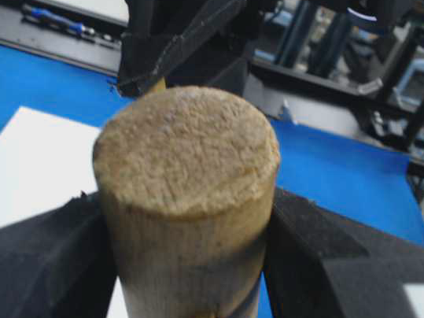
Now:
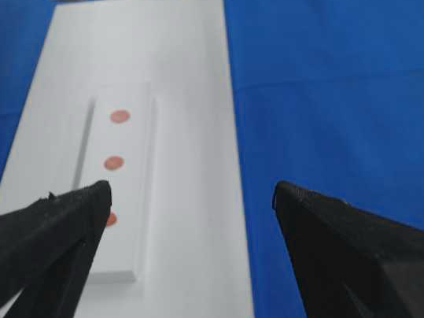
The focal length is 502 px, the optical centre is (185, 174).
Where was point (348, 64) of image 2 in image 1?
hidden
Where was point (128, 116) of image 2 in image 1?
hidden
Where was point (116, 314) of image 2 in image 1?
out of view
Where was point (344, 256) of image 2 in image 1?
on the gripper
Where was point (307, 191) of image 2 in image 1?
on the gripper
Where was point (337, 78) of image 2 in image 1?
out of view
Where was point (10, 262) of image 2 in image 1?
on the gripper
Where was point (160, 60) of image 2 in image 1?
hidden
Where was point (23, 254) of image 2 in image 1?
on the gripper
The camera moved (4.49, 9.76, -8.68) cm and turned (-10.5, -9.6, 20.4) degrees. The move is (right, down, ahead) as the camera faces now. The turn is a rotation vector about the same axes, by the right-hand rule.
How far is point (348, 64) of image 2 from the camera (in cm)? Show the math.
Match in image 1: hidden, so can't triangulate
Depth ≈ 54.4 cm
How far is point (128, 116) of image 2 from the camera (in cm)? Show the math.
Match in image 1: hidden, so can't triangulate
Depth ≈ 49.5 cm
